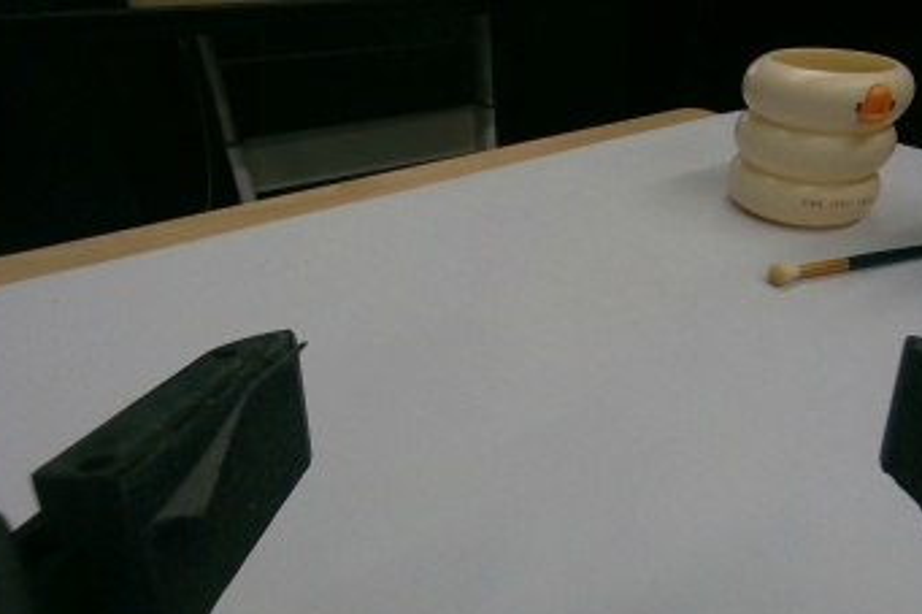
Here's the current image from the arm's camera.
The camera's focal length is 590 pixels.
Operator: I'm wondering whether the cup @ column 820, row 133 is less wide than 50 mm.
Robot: Nope
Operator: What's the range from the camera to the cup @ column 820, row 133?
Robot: The cup @ column 820, row 133 sits about 36.3 cm away.
